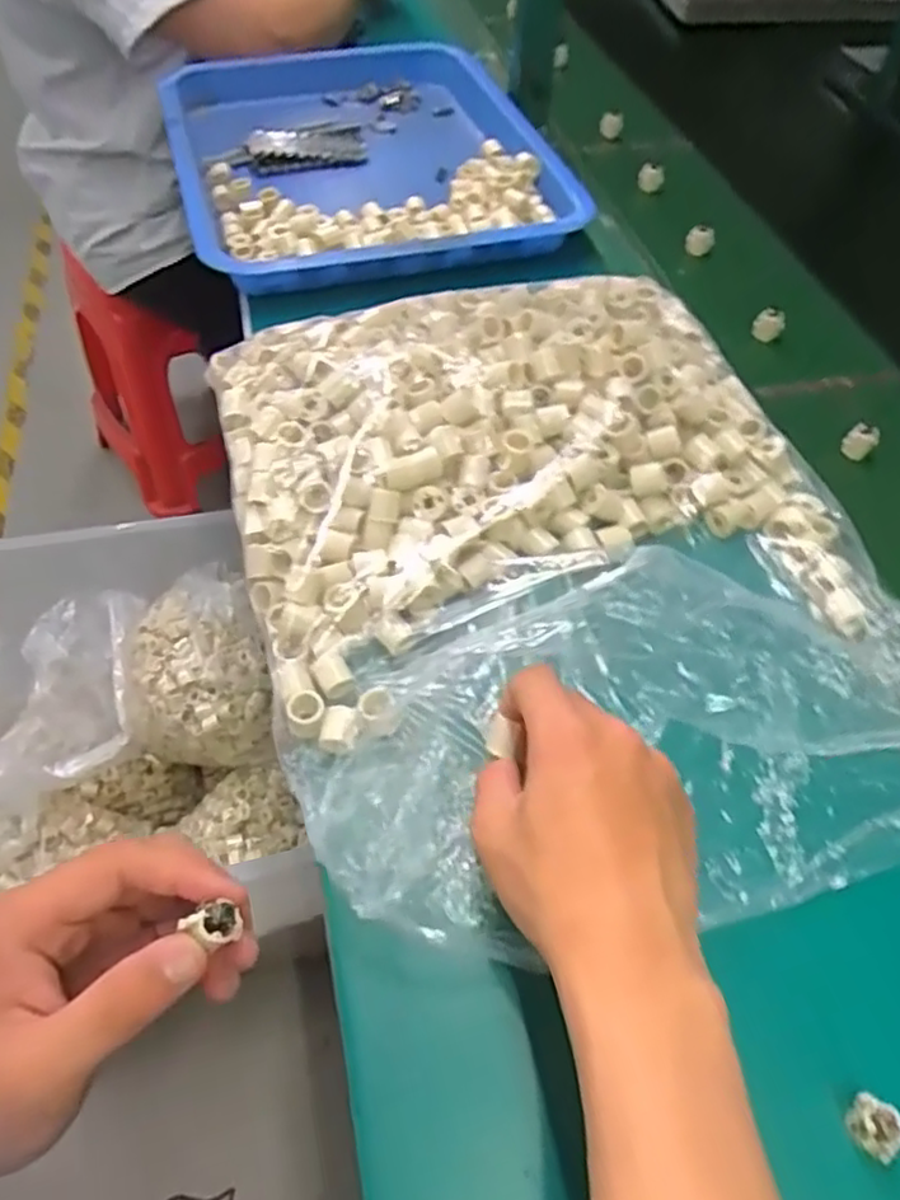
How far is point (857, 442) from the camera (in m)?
0.55
